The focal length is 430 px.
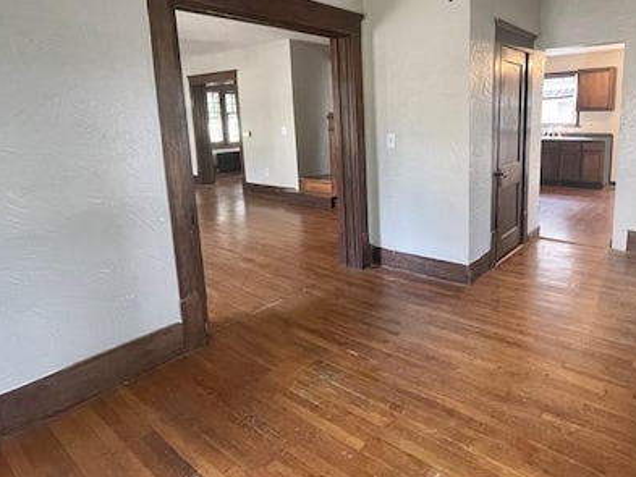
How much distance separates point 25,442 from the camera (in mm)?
2284

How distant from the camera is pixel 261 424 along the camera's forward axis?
2176 mm

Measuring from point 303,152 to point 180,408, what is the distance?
471 centimetres

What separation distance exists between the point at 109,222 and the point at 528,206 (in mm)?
3665

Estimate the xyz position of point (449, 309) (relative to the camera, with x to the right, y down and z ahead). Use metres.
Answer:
(0.95, 0.49, 3.01)

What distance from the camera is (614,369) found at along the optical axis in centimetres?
216

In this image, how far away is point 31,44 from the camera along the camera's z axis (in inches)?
79.3

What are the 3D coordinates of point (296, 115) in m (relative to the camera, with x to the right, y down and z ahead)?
(-0.26, -1.85, 6.32)

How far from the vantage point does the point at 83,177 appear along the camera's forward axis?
7.40ft

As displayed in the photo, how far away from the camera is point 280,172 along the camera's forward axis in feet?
22.2

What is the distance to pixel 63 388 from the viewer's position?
2.43 meters

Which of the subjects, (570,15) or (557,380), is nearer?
(557,380)

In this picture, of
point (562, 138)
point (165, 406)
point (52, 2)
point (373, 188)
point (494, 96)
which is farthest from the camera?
point (562, 138)

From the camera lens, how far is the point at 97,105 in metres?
2.22

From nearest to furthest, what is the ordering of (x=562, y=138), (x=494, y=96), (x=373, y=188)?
(x=494, y=96)
(x=373, y=188)
(x=562, y=138)

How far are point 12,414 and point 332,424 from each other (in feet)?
4.64

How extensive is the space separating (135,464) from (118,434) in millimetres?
241

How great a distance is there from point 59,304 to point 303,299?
1.53m

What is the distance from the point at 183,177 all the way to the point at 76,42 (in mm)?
797

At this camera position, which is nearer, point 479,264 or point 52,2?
point 52,2

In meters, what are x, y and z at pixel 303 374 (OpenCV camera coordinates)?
(-0.04, 0.71, 2.50)

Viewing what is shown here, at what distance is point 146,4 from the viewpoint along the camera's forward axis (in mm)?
2239

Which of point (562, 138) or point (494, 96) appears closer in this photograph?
point (494, 96)
